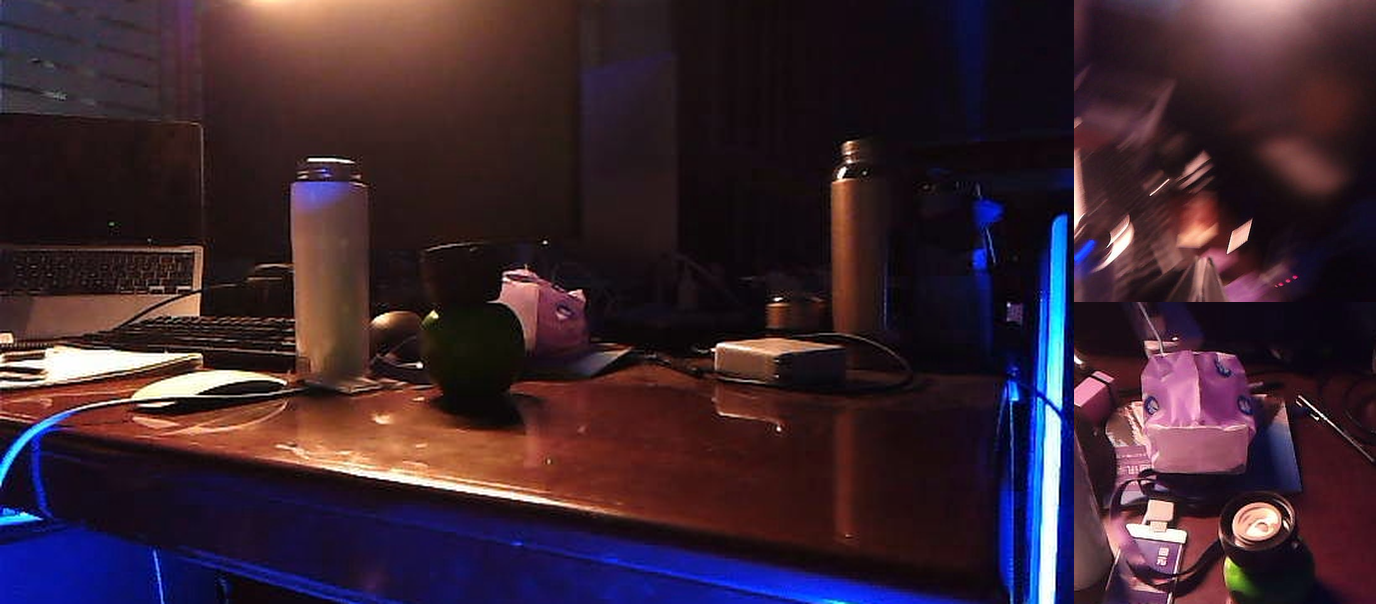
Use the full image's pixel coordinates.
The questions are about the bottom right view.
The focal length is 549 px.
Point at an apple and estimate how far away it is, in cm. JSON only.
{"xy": [1269, 586], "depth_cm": 45.7}
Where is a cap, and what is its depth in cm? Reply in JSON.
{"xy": [1256, 529], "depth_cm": 43.5}
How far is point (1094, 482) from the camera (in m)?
0.563
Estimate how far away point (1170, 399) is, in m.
0.554
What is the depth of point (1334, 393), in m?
0.711
